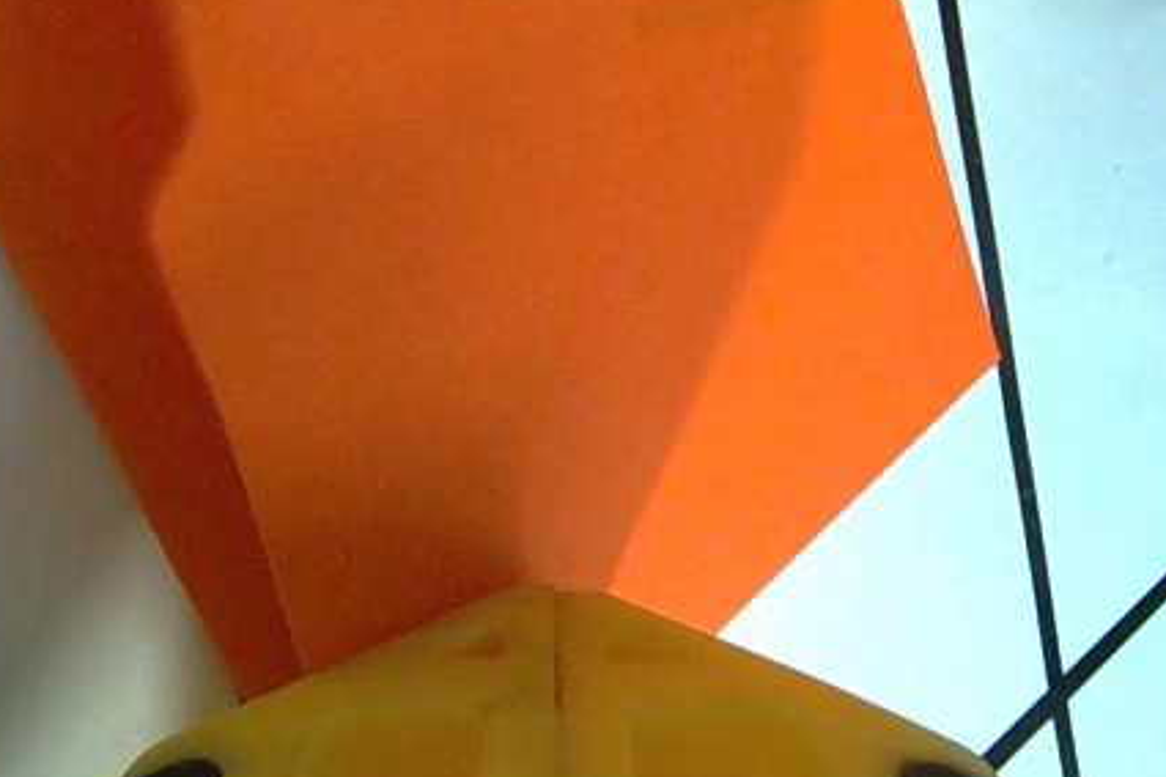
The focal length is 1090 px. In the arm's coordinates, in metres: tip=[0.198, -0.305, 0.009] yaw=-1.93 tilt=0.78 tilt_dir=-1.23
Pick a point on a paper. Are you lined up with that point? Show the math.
Paper: at (481, 83)
Going straight down, the gripper lands at: (527, 641)
Offset right in the image ≈ -0.005 m
Offset up in the image ≈ 0.048 m
Image right, in the arm's axes = (cos(yaw), sin(yaw)) = (cos(-1.93), sin(-1.93)) = (-0.352, -0.936)
Image up, in the arm's axes = (-sin(yaw), cos(yaw)) = (0.936, -0.352)
Move = offset right × image right + offset up × image up = -0.005 × (-0.352, -0.936) + 0.048 × (0.936, -0.352) = (0.047, -0.012) m
Target = tip + move = (0.198, -0.305) + (0.047, -0.012) = (0.245, -0.317) m
Length of the move = √(0.047² + (-0.012)²) = 0.049 m
Lined up (within 0.02 m)? 0.049 ≥ 0.02, so no
